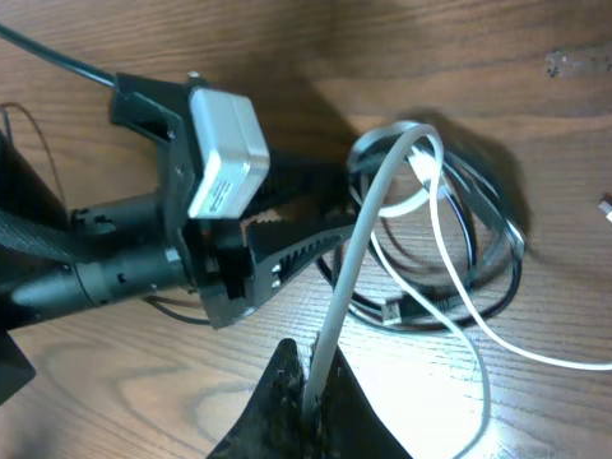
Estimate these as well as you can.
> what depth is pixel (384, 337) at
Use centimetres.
~28.5 centimetres
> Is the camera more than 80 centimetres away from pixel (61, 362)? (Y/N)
N
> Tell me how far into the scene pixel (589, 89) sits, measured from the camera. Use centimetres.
~22.5 centimetres
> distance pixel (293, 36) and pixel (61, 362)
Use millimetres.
~405 millimetres
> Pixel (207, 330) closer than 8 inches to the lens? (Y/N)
N
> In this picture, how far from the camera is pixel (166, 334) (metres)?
~0.368 metres
